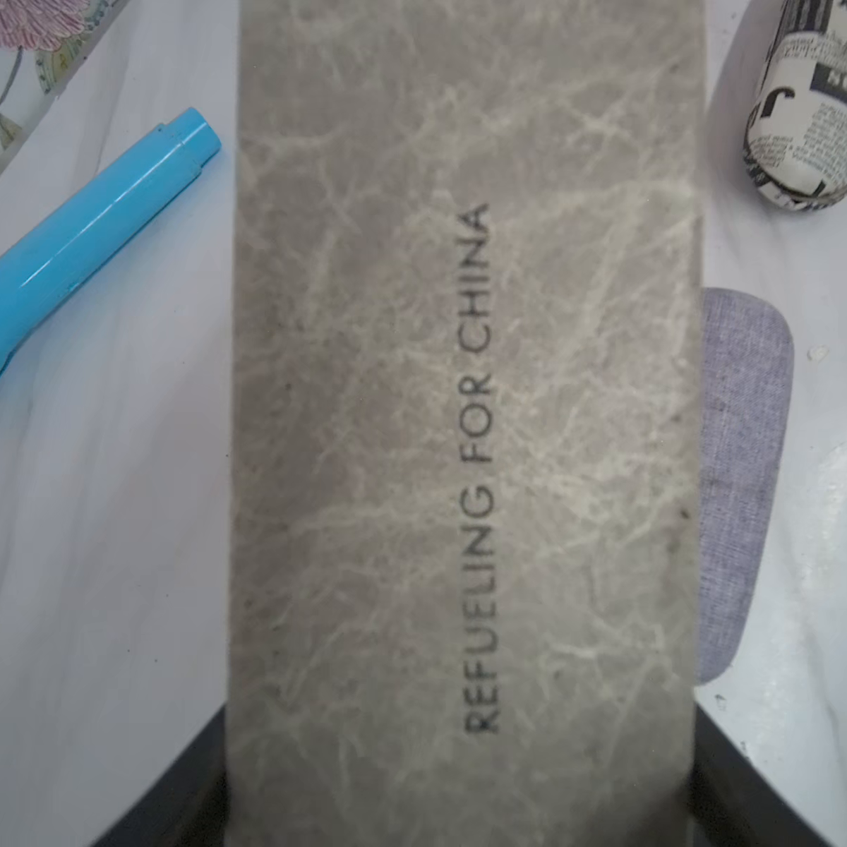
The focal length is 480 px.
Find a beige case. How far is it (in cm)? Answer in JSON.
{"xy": [465, 298], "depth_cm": 6.6}
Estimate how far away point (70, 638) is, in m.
0.25
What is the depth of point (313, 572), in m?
0.07
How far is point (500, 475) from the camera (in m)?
0.07
